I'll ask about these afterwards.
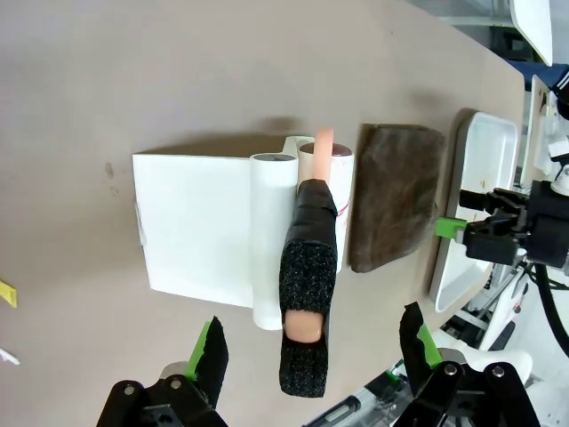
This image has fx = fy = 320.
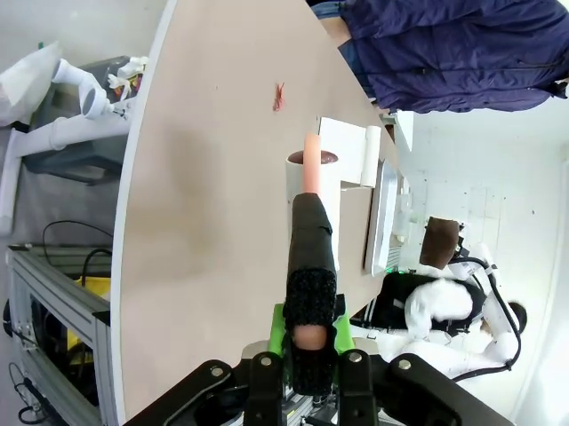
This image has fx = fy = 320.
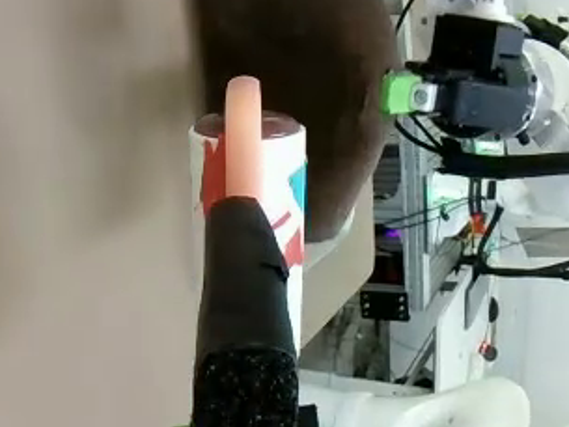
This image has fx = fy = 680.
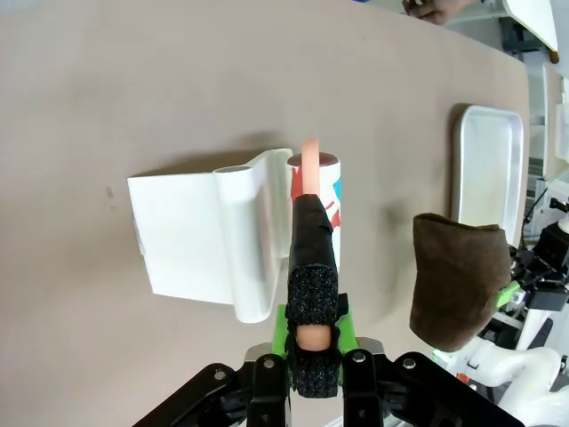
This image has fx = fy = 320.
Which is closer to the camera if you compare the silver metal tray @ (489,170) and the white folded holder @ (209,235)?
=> the white folded holder
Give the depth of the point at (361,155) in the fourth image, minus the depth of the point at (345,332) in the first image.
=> -2.4 inches
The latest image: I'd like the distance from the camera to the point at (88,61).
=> ~7.7 inches
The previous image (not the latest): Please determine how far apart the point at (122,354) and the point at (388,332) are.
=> ~72.4 inches
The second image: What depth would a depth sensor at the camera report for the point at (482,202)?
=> ~135.6 inches
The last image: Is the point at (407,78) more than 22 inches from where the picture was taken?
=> no
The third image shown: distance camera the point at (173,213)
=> ~21.0 inches
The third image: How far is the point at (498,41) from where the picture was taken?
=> ~18.3 inches
